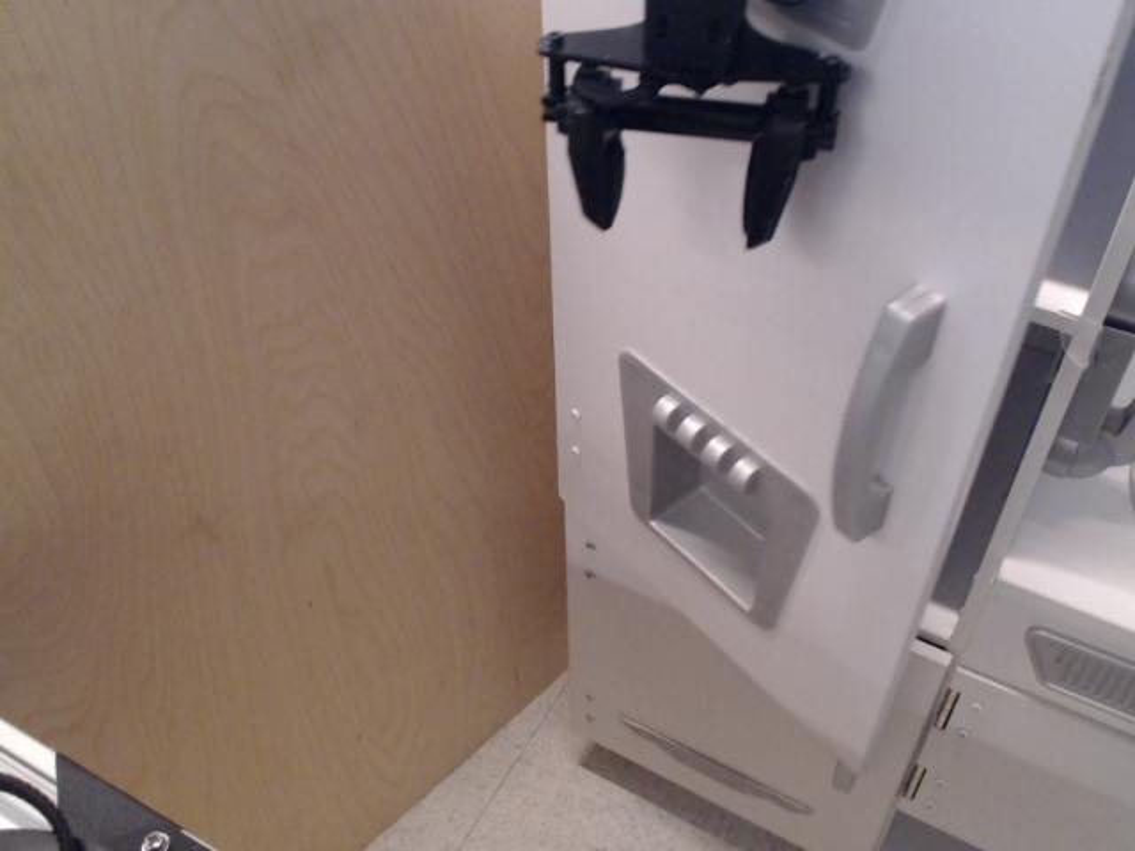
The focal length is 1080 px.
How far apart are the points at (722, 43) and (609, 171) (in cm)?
6.5
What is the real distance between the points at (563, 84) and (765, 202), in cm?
8.1
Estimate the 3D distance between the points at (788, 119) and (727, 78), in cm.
2.4
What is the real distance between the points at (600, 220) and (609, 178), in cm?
1.6
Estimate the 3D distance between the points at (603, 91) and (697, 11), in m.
0.052
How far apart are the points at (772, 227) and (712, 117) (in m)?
0.045
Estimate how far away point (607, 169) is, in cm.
38.2
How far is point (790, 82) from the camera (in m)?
0.345
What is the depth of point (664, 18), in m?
0.336
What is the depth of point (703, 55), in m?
0.342
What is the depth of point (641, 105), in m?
0.368
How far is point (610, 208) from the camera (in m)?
0.401
